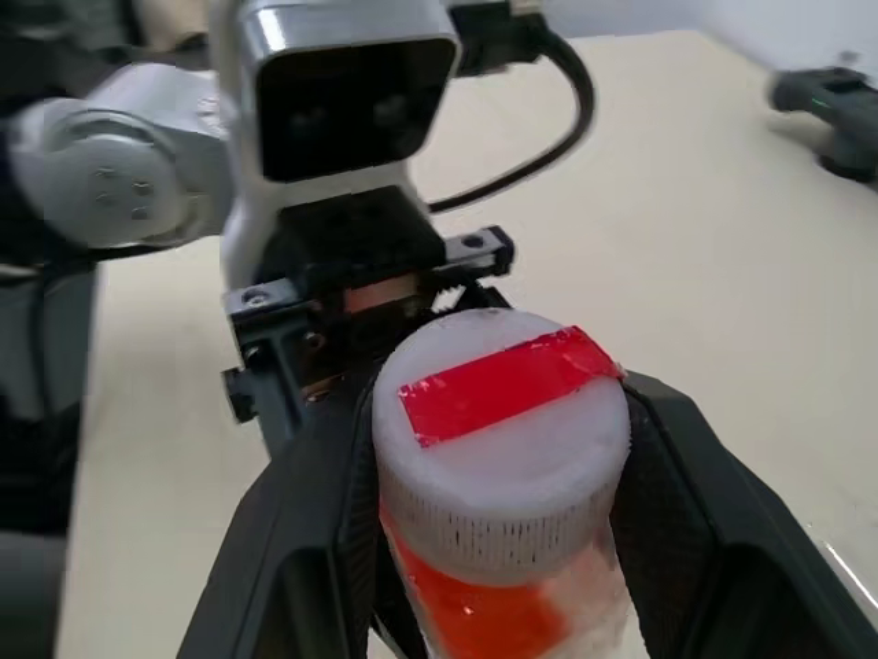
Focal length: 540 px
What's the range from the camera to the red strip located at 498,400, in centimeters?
About 7.7 cm.

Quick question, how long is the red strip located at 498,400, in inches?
About 1.2 in.

